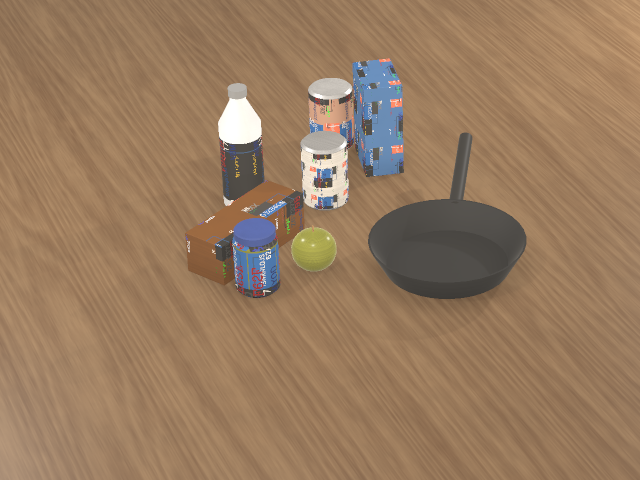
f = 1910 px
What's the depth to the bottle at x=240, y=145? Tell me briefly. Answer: Roughly 3.01 m.
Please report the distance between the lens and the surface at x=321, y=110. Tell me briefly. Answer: Estimated at 3.18 m.
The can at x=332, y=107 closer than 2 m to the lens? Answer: No
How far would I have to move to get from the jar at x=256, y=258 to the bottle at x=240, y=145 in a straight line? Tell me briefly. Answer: Around 0.27 m, point to point.
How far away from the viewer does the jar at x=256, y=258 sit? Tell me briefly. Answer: About 2.81 m from the camera.
